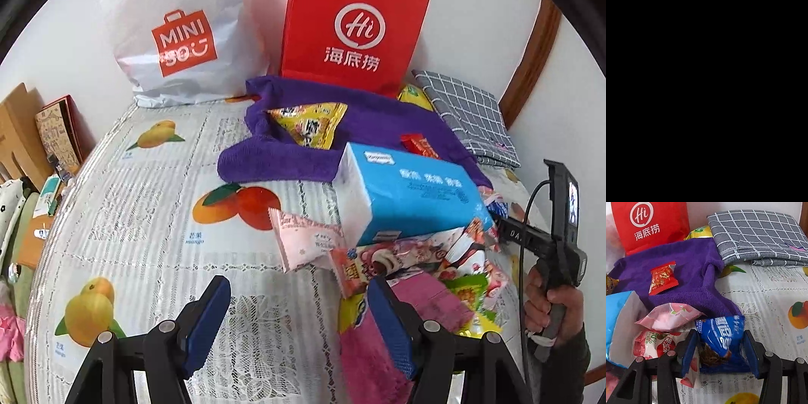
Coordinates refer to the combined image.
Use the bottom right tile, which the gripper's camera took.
camera to the blue snack packet at column 721, row 336 distance pls
Use cm.
Approx. 10.0cm
Of the fruit-print table at column 790, row 293 and the surface at column 772, row 273, which is a longer way from the camera?
The surface at column 772, row 273
Is the separation between the red packet at column 662, row 278 and the camera under 10cm? Answer yes or no.
No
the depth at the surface at column 643, row 319 in cm?
Approx. 11.1cm
If I drew a straight line from the red packet at column 662, row 278 to the fruit-print table at column 790, row 293, how long would it be in cm?
Approx. 22.0cm
Is the pink packet at column 670, row 317 less than 7.8cm from the camera? Answer yes or no.
No
